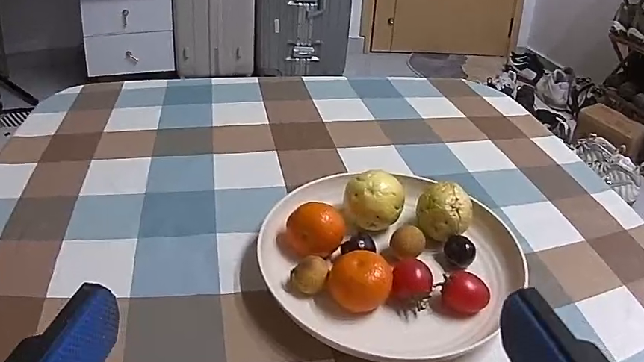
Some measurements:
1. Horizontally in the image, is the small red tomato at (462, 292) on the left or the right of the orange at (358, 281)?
right
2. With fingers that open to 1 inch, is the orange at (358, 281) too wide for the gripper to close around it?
Yep.
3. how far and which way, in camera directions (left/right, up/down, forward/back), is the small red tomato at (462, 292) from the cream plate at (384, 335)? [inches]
right 2.1 / up 1.0 / forward 0.2
